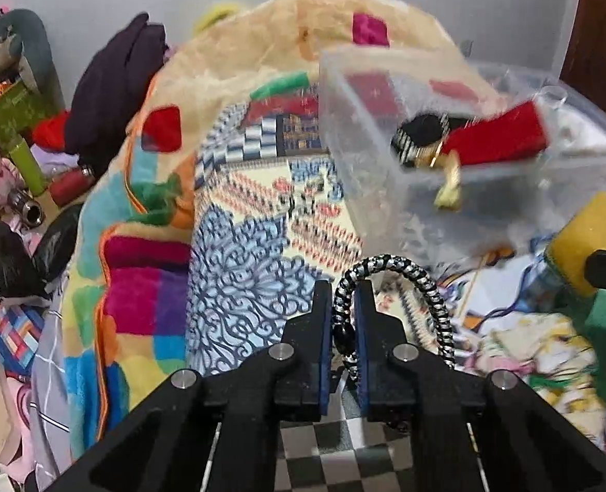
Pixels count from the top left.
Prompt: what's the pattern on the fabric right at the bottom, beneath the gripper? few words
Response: black and white checks

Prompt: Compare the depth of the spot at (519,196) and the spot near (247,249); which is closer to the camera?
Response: spot at (519,196)

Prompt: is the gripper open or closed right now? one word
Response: Closed

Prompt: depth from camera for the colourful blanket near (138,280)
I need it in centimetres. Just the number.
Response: 35.9

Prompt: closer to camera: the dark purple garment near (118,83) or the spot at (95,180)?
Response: dark purple garment near (118,83)

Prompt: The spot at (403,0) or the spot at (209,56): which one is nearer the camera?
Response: spot at (209,56)

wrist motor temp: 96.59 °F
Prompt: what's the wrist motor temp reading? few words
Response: 96.59 °F

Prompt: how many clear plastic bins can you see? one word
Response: One

